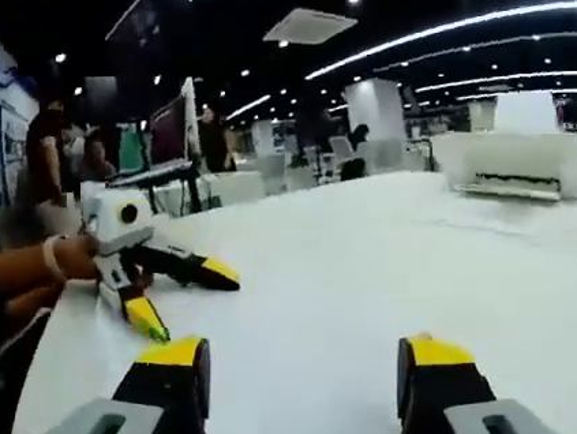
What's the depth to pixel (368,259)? about 33.1 cm
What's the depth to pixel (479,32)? about 326.9 cm
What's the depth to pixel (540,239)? about 27.6 cm
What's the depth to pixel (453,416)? about 4.9 cm
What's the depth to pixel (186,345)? about 9.5 cm
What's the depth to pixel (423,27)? about 321.3 cm
